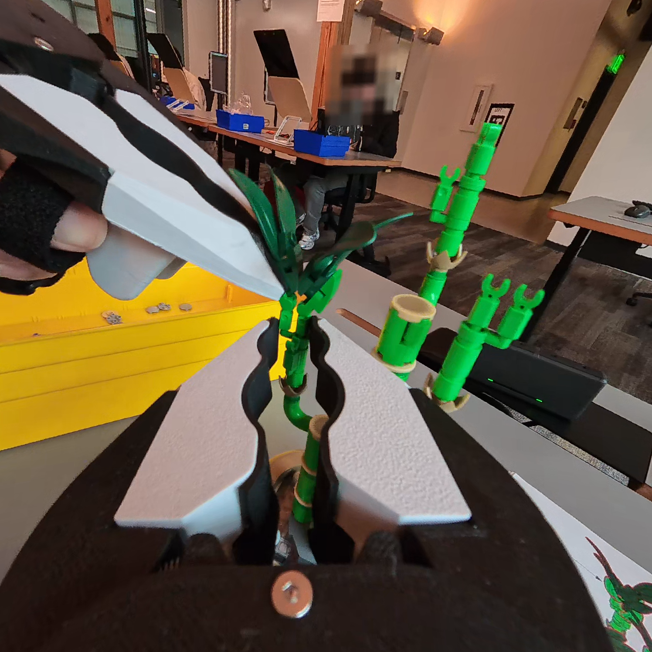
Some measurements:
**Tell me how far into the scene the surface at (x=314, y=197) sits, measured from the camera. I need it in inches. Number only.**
93.4

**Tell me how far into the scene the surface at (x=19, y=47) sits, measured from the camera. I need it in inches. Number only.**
4.2

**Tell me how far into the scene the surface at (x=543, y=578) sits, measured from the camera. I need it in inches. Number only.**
2.2

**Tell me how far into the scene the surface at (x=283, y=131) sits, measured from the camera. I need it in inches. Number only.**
94.6

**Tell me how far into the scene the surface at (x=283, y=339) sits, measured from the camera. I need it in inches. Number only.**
13.5

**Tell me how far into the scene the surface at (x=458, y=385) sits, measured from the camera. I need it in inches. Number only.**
4.6

